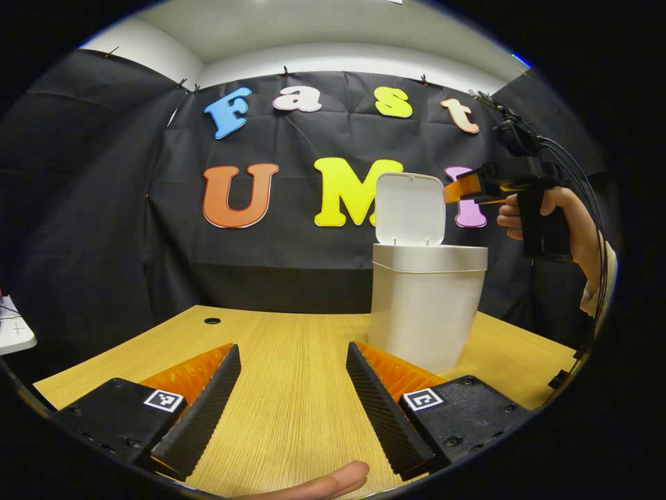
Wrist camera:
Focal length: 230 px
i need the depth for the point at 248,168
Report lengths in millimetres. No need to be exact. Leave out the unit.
730
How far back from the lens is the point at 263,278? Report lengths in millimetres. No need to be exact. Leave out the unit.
721
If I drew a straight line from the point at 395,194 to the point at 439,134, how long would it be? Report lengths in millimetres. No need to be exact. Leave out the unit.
685
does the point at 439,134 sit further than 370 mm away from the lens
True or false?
True
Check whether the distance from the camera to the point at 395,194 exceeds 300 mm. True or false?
True
